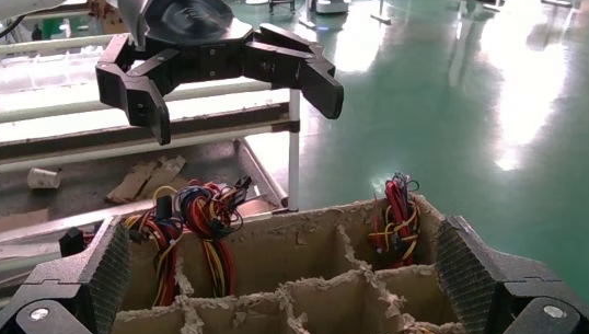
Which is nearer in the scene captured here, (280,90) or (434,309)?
(434,309)

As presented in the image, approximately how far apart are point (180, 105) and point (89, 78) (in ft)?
1.26

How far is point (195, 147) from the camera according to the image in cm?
187.2

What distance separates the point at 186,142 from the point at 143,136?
4.06 inches

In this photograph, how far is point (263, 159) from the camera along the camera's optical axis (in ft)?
5.86

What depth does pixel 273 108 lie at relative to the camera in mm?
1208

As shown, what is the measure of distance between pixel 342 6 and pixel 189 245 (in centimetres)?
647.6

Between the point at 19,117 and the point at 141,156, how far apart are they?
2.618 feet

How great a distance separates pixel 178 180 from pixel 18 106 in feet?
1.91

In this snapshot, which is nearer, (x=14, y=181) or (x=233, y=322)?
(x=233, y=322)

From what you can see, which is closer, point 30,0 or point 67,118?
point 30,0

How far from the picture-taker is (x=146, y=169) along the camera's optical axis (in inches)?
66.45

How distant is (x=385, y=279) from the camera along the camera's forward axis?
1.606 feet

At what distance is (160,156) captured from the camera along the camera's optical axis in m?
1.78

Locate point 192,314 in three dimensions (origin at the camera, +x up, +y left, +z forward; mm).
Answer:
(-140, 97, 437)

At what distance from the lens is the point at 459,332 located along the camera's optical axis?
425mm

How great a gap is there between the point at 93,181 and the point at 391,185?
4.446 ft

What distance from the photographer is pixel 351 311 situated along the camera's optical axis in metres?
0.49

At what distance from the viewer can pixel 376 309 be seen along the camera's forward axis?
0.47m

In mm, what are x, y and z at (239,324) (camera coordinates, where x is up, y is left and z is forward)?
(-155, 55, 456)

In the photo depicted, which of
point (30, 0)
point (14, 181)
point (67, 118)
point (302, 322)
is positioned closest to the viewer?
point (302, 322)

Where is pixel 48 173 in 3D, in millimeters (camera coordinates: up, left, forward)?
(-21, 837, 1555)

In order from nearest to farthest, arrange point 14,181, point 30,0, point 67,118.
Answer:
point 30,0 → point 67,118 → point 14,181
